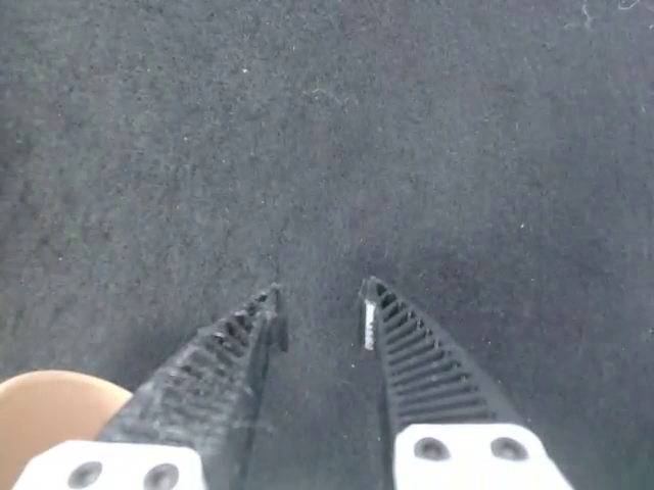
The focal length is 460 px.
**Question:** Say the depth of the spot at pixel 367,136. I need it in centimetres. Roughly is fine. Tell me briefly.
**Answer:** Roughly 18 centimeters from the viewpoint.

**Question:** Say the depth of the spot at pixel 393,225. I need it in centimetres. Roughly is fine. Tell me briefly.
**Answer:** Roughly 18 centimeters from the viewpoint.

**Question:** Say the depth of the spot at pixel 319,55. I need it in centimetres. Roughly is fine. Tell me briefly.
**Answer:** Roughly 18 centimeters from the viewpoint.

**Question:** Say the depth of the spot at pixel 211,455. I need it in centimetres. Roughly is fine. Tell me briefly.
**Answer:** Roughly 8 centimeters from the viewpoint.

